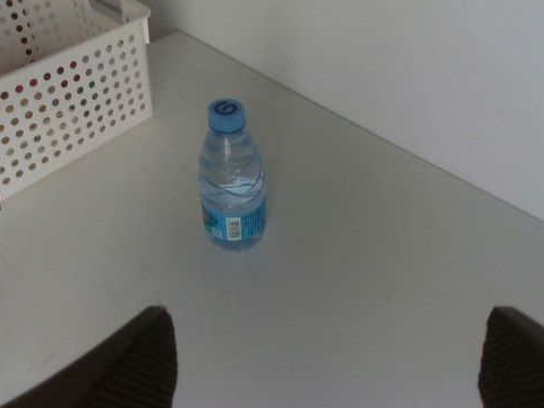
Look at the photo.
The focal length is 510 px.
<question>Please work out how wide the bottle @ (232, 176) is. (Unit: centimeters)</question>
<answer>6.2 centimeters</answer>
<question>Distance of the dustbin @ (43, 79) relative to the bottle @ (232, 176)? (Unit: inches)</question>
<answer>8.8 inches</answer>
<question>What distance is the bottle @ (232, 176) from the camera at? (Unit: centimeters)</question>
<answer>46.3 centimeters</answer>
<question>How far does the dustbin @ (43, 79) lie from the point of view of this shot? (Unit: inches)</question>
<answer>20.2 inches</answer>
